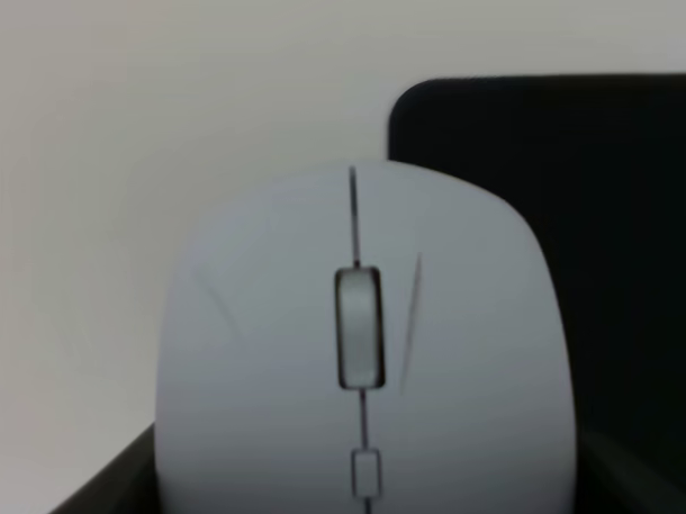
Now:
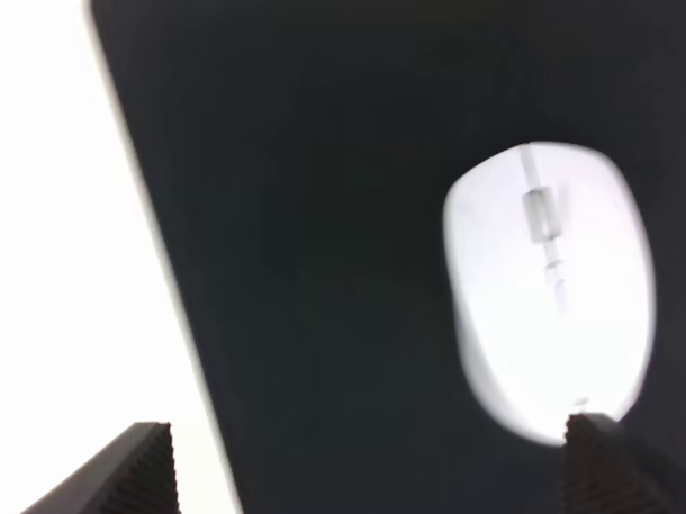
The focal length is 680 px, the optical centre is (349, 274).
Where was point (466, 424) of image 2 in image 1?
out of view
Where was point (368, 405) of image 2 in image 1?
out of view
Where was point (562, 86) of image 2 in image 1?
out of view
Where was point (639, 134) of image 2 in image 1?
out of view
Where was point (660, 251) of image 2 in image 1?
out of view
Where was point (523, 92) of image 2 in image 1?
out of view
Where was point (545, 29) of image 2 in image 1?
out of view
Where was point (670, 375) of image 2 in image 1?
out of view
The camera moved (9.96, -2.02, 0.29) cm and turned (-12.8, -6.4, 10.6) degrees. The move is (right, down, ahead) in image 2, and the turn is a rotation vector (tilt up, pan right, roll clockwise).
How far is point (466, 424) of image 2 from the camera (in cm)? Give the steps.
Match in image 1: out of view, so can't triangulate
Depth by eye: about 24.7 cm
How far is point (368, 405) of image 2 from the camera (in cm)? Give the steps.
Match in image 1: out of view, so can't triangulate
Depth by eye: about 24.6 cm
